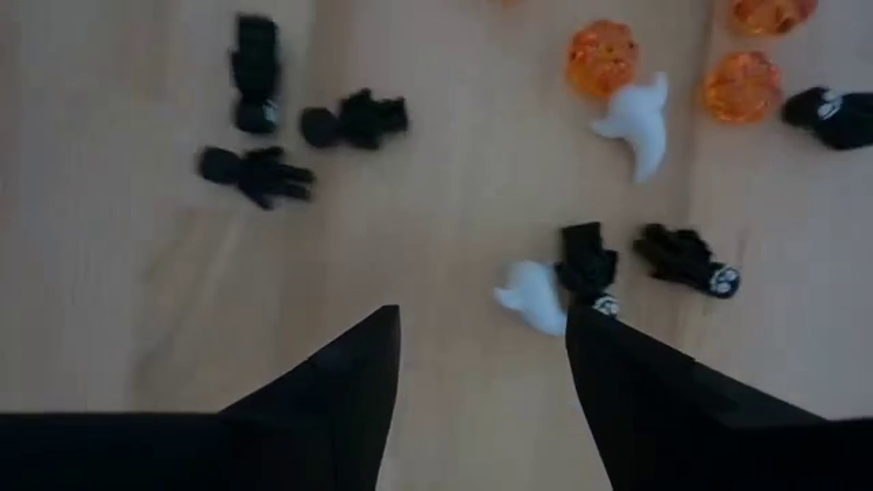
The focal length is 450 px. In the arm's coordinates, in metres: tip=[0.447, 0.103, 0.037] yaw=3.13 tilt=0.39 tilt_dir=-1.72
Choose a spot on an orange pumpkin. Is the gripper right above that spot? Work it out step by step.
Orange pumpkin: at (604, 48)
Spot straight below the gripper: (462, 305)
Error right in the picture ≈ 0.047 m
Error up in the picture ≈ 0.086 m
Picture right, in the arm's axes = (cos(yaw), sin(yaw)) = (cos(3.13), sin(3.13)) = (-1.000, 0.012)
Picture up, in the arm's axes = (-sin(yaw), cos(yaw)) = (-0.012, -1.000)
Move = error right × picture right + error up × picture up = 0.047 × (-1.000, 0.012) + 0.086 × (-0.012, -1.000) = (-0.048, -0.085) m
Goal = tip + move = (0.447, 0.103) + (-0.048, -0.085) = (0.399, 0.018) m
Length of the move = √((-0.048)² + (-0.085)²) = 0.098 m
Lined up (within 0.02 m)? 0.098 ≥ 0.02, so no
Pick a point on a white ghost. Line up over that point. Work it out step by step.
White ghost: at (632, 123)
Spot straight below the gripper: (462, 305)
Error right in the picture ≈ 0.056 m
Error up in the picture ≈ 0.061 m
Picture right, in the arm's axes = (cos(yaw), sin(yaw)) = (cos(3.13), sin(3.13)) = (-1.000, 0.012)
Picture up, in the arm's axes = (-sin(yaw), cos(yaw)) = (-0.012, -1.000)
Move = error right × picture right + error up × picture up = 0.056 × (-1.000, 0.012) + 0.061 × (-0.012, -1.000) = (-0.057, -0.060) m
Goal = tip + move = (0.447, 0.103) + (-0.057, -0.060) = (0.390, 0.043) m
Length of the move = √((-0.057)² + (-0.060)²) = 0.083 m
Lined up before the move (within 0.02 m)? 0.083 ≥ 0.02, so no
